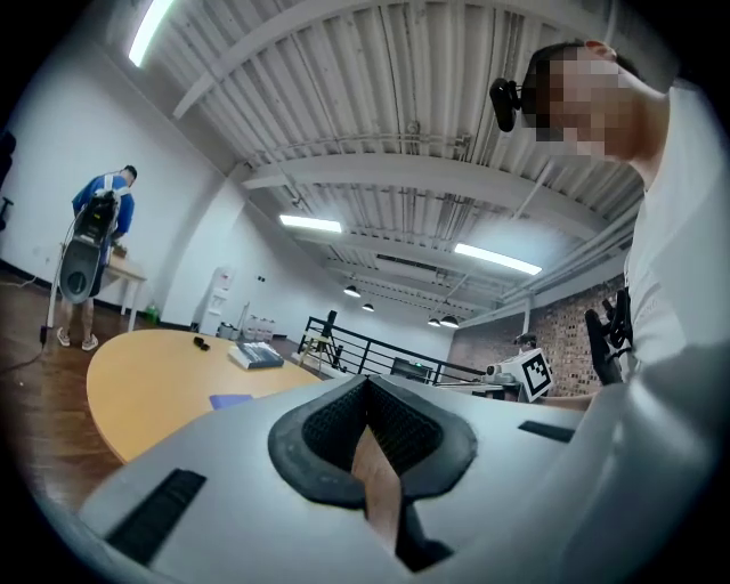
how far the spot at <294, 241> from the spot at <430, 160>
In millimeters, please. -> Approximately 3871 mm.
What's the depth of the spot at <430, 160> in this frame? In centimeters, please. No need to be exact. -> Approximately 151 cm.
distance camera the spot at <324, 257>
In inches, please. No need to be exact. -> Approximately 219 in.
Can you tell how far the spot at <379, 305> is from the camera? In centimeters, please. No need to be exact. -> Approximately 595 cm.
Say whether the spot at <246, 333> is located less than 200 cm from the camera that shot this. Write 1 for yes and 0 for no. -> 0
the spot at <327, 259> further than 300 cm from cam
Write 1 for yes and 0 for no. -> 1
